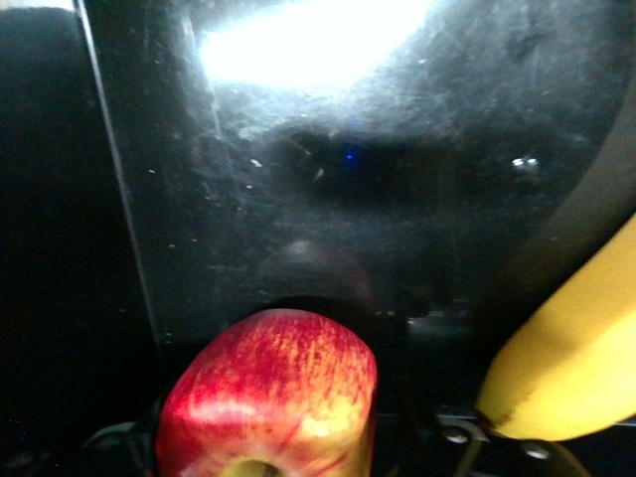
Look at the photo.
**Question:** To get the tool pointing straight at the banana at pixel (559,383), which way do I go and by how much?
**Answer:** 87 millimeters right and 21 millimeters up

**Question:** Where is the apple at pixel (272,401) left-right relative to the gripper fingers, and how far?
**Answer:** 3 millimeters left

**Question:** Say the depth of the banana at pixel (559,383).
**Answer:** 123 millimeters

